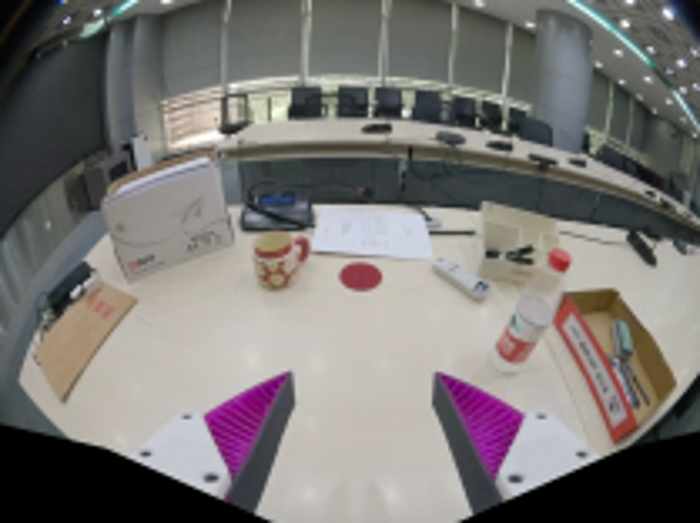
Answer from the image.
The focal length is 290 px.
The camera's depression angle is 36 degrees.
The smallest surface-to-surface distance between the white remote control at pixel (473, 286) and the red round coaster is 0.12 metres.
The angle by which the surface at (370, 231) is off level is 3 degrees.
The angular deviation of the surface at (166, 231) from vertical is 0 degrees.
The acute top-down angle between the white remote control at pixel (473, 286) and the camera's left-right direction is 51 degrees.
